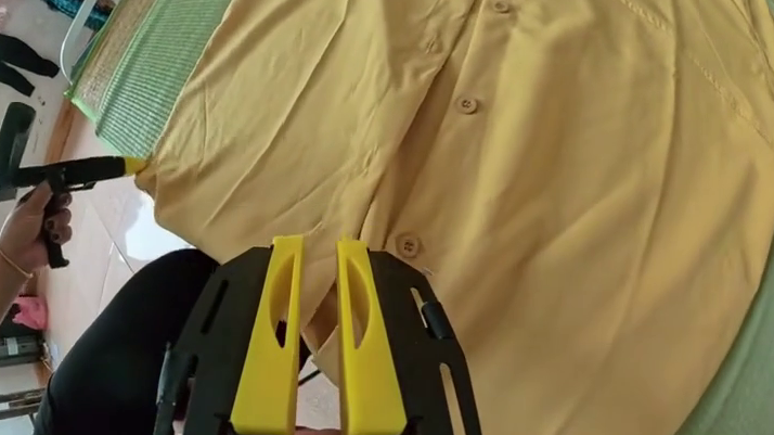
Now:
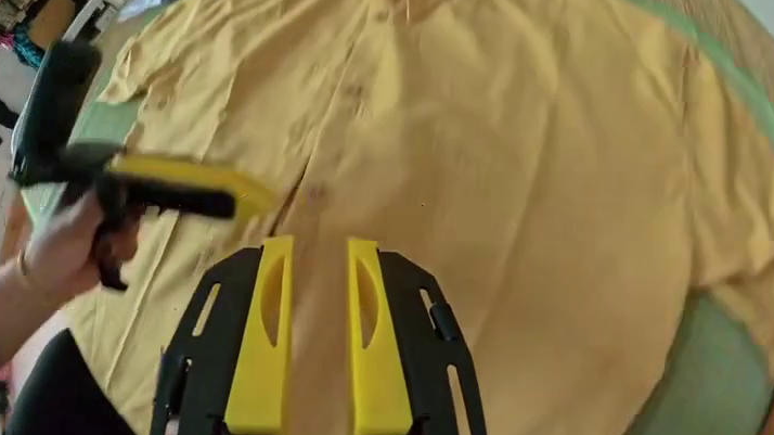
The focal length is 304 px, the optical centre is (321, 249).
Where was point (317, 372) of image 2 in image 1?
[538, 167]
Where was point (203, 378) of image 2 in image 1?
on the gripper
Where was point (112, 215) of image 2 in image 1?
moved
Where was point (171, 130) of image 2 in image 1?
out of view
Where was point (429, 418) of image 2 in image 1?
on the gripper
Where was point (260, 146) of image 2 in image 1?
out of view
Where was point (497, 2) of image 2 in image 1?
out of view
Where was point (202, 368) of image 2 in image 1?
on the gripper
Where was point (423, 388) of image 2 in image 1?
on the gripper
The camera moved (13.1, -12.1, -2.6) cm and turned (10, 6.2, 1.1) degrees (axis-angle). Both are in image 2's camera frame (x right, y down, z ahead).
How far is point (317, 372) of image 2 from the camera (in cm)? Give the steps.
Same point in image 1: (538, 167)
Lens distortion: too large to triangulate
Estimated depth ≈ 22.2 cm
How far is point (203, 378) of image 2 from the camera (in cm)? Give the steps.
Same point in image 1: it moves with the camera, so can't triangulate
Estimated depth ≈ 6.7 cm
